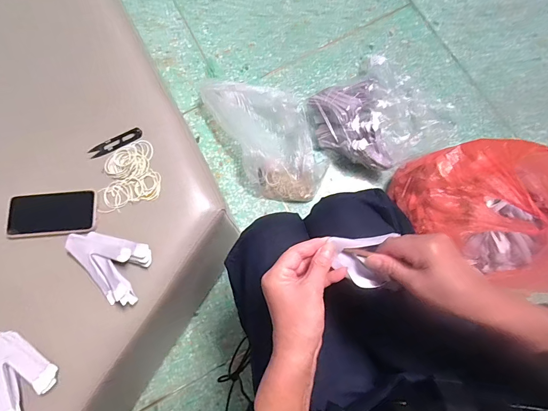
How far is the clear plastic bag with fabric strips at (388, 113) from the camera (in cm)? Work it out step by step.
Endpoints: (316, 143), (410, 78)
True size: about 34.4 cm
Size in the image = sqrt((410 - 316)^2 + (143 - 78)^2) = 114 px
Focal length: about 330 px
Depth = focal length * true size / size in the image = 330 * 34.4 / 114 = 99.6 cm
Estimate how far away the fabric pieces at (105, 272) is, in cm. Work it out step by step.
Endpoints: (66, 251), (151, 251)
True size: about 14.0 cm
Size in the image = 151 - 66 = 85 px
Depth = focal length * true size / size in the image = 330 * 14.0 / 85 = 54.4 cm
